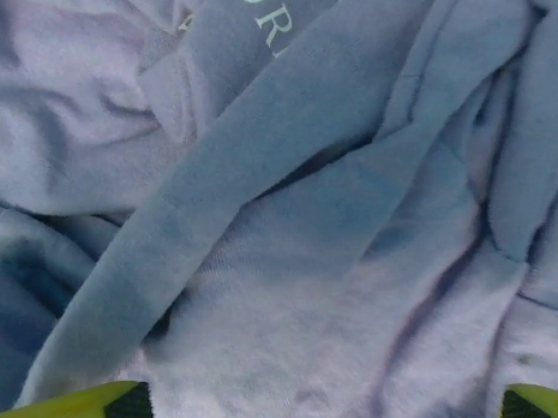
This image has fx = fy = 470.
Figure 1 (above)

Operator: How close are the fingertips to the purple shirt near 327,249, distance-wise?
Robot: 32 millimeters
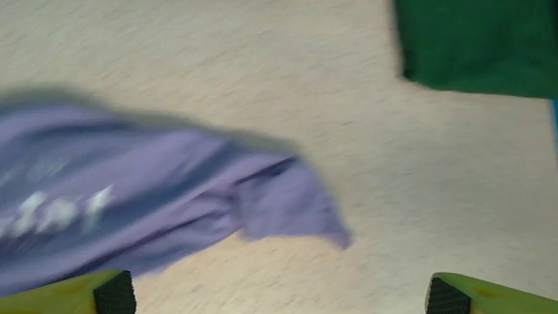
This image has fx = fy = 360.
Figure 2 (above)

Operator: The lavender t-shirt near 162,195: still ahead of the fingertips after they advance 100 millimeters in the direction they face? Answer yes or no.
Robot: Yes
